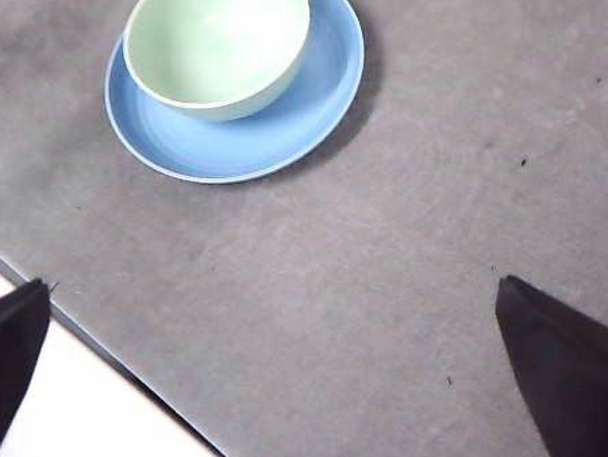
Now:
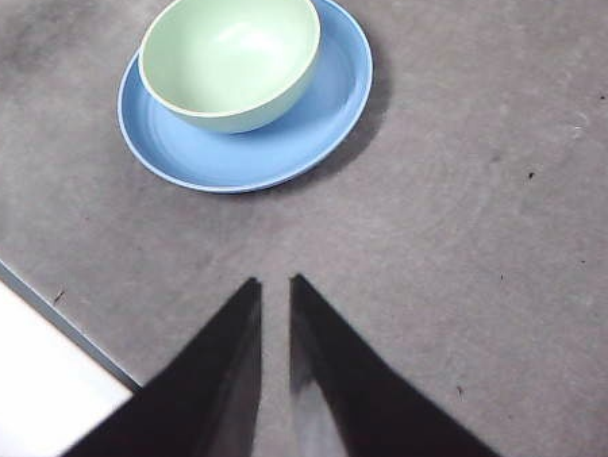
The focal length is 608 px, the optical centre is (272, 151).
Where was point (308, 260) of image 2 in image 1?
[300, 250]
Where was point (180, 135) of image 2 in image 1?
[169, 121]
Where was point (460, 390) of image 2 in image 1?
[449, 380]
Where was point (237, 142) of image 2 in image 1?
[226, 129]
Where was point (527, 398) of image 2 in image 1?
[514, 388]
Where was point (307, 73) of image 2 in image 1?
[296, 61]
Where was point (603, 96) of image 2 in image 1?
[599, 79]
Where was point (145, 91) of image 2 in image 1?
[131, 78]
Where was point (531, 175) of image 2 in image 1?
[524, 162]
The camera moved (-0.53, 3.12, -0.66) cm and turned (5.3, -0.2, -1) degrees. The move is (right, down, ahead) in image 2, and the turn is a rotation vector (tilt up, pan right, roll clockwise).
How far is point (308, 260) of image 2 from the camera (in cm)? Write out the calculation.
Same point in image 1: (300, 250)
Lens distortion: small
Corrected for the turn = (300, 250) rotated by (-5.3, 0.2, 1) degrees = (300, 309)
Shift in y = 309 - 260 = 49 px
Pixels from centre = 309 - 151 = 158 px
Depth = (focal length · move down - pixels from centre · move ahead) / shift = (608 · 3.12 - 158 · (-0.66)) / 49 = (1896.96 - (-104.28)) / 49 = 2001.24 / 49 = 40.8 cm
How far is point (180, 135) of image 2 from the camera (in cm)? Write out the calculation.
Same point in image 1: (169, 121)
Lens distortion: small
Corrected for the turn = (169, 121) rotated by (-5.3, 0.2, 1) degrees = (171, 176)
Shift in y = 176 - 135 = 41 px
Pixels from centre = 176 - 151 = 25 px
Depth = (focal length · move down - pixels from centre · move ahead) / shift = (608 · 3.12 - 25 · (-0.66)) / 41 = (1896.96 - (-16.5)) / 41 = 1913.46 / 41 = 46.7 cm
